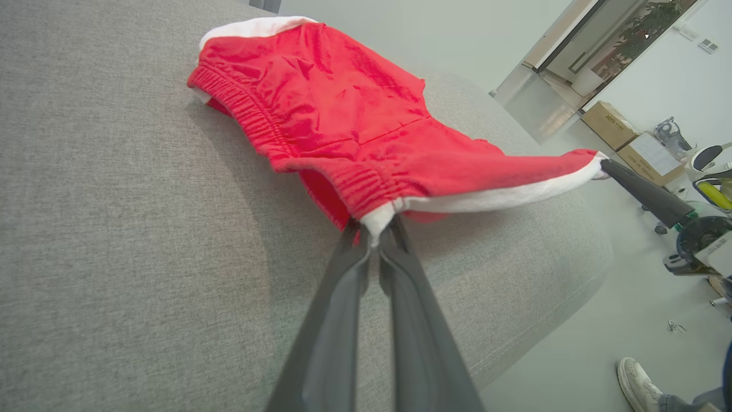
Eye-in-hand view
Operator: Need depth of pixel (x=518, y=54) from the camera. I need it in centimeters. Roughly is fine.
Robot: 101 centimeters
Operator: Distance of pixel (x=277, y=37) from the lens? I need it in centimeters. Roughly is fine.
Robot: 20 centimeters
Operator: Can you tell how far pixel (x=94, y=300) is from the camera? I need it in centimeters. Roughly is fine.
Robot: 11 centimeters
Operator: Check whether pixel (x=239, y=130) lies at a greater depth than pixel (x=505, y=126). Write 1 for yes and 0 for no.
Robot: 0
